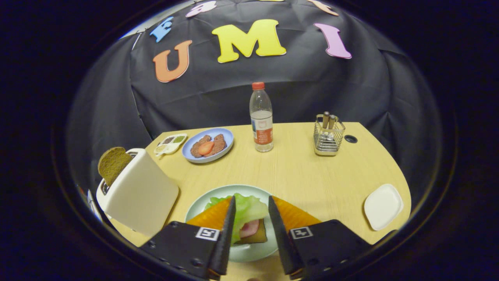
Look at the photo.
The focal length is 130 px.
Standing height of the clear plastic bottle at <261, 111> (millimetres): 221
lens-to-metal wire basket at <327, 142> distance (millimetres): 343
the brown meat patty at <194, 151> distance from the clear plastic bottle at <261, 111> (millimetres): 292
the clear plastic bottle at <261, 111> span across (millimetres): 59
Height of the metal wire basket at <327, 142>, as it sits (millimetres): 103
